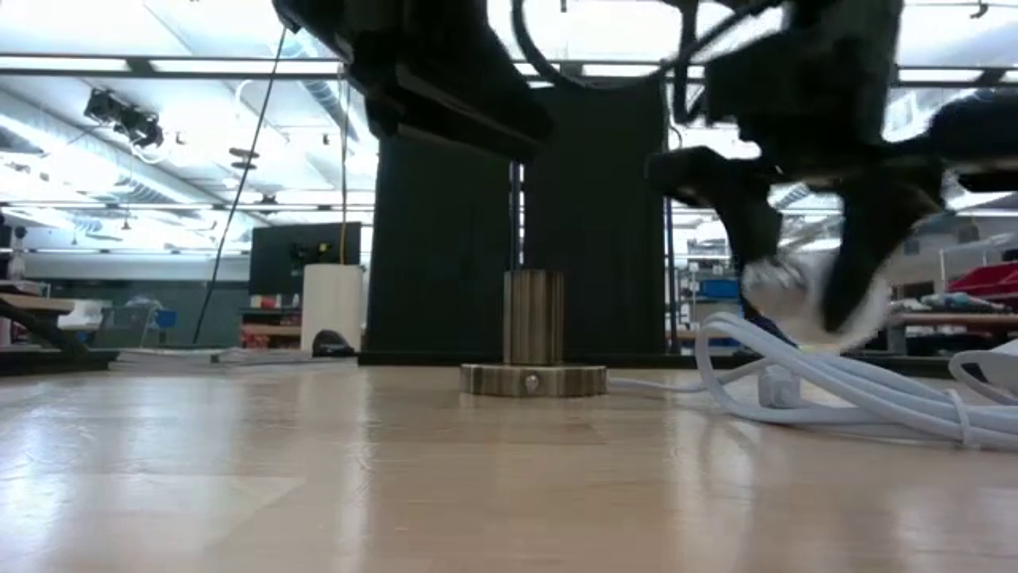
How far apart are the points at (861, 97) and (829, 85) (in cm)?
3.3
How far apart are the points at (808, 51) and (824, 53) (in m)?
0.007
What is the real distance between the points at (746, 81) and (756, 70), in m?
0.006
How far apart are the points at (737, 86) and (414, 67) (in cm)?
14.1
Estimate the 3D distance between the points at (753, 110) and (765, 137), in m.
0.055
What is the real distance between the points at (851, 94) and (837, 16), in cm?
4.3
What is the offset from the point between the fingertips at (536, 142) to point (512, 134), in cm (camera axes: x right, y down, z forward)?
-1.2, -0.9, 1.6
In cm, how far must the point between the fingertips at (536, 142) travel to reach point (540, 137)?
2.3
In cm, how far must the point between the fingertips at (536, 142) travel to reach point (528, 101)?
3.1
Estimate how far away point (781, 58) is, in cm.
21.4
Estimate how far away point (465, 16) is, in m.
0.227
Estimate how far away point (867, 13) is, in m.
0.200
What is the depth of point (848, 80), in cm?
20.9
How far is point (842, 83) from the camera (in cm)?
21.5
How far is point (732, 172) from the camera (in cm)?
28.9
